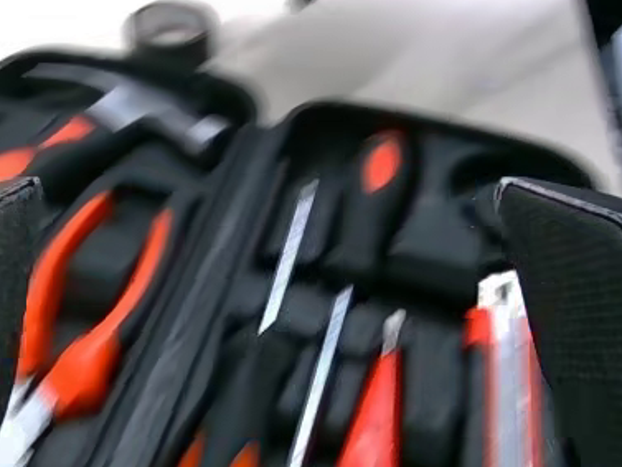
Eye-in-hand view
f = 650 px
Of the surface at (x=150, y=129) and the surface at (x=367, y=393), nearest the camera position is the surface at (x=367, y=393).
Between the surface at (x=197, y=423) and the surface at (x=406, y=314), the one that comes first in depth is the surface at (x=197, y=423).
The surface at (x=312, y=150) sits thirty centimetres from the camera.
